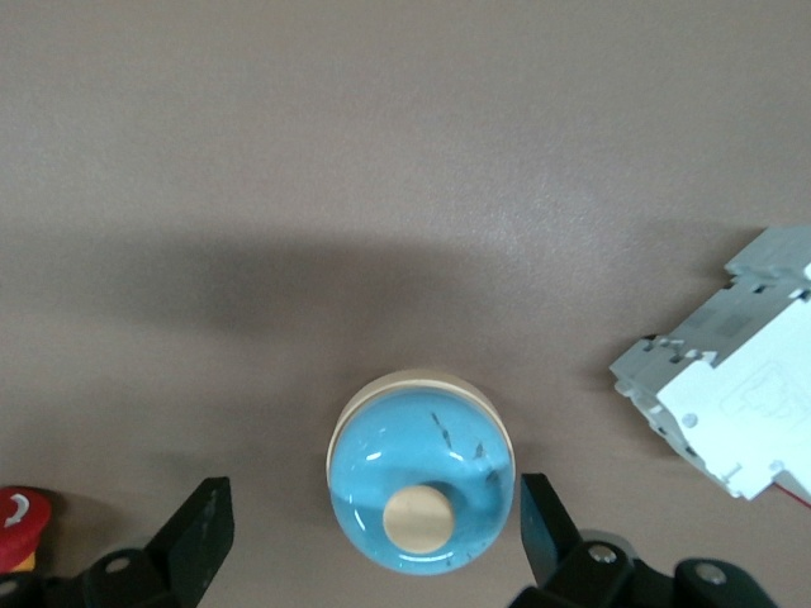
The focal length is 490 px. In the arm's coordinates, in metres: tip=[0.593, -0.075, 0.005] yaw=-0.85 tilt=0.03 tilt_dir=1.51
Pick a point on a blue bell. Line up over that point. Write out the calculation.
Blue bell: pixel (421, 492)
Spot straight below the gripper: (376, 484)
Error right in the picture ≈ 0.014 m
Error up in the picture ≈ 0.010 m
Picture right, in the arm's axes = (cos(yaw), sin(yaw)) = (cos(-0.85), sin(-0.85)) = (0.660, -0.751)
Picture up, in the arm's axes = (-sin(yaw), cos(yaw)) = (0.751, 0.660)
Move = error right · picture right + error up · picture up = 0.014 · (0.660, -0.751) + 0.010 · (0.751, 0.660) = (0.017, -0.004) m
New position = tip + move = (0.593, -0.075) + (0.017, -0.004) = (0.610, -0.079) m
Length of the move = √(0.017² + (-0.004)²) = 0.017 m
Lined up before moving (within 0.02 m)? 0.017 < 0.02, so yes
